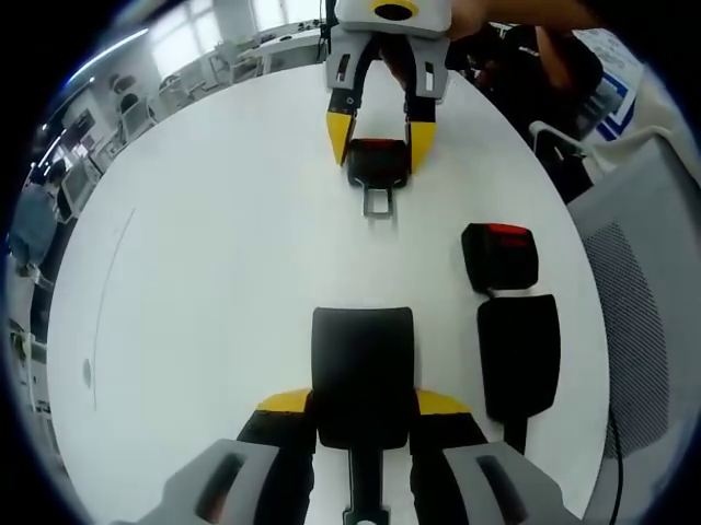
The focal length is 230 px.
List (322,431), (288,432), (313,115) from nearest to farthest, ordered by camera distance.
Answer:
(288,432) → (322,431) → (313,115)

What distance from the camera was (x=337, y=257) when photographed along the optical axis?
0.157m

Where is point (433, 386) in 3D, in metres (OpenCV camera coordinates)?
(0.043, 0.064, 0.123)

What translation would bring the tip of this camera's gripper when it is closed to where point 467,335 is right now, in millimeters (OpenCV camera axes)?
(64, -23, 19)

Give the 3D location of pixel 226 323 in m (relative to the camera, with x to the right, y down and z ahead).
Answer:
(-0.094, 0.030, 0.141)

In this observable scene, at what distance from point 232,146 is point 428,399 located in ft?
1.055

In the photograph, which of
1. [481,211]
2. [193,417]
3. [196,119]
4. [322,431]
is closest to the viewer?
[322,431]

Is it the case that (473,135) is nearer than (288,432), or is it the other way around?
(288,432)

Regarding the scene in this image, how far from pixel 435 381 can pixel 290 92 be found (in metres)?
0.445

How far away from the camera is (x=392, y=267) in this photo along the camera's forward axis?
0.153 metres

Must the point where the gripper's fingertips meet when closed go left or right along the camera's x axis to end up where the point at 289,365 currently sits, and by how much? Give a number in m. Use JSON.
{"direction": "left", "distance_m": 0.047}

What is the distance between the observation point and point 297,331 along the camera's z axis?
138mm

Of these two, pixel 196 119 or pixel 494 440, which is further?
pixel 196 119

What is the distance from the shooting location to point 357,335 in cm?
10.0

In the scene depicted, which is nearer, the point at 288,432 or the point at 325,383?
the point at 288,432

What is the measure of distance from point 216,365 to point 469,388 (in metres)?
0.167

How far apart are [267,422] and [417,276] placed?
122 mm

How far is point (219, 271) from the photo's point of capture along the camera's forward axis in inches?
6.15

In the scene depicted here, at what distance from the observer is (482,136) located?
22.1 centimetres

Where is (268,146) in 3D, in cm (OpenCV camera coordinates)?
(-10.3, -15.0, 21.5)

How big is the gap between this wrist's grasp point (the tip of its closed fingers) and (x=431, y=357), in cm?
4.3

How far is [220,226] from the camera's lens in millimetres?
173

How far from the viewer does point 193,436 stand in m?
0.107

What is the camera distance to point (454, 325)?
13.7 cm

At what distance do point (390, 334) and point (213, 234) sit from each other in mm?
170

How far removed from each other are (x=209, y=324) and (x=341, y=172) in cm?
16.5

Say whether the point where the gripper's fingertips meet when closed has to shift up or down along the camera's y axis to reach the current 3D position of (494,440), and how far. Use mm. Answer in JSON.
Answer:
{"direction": "down", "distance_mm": 46}
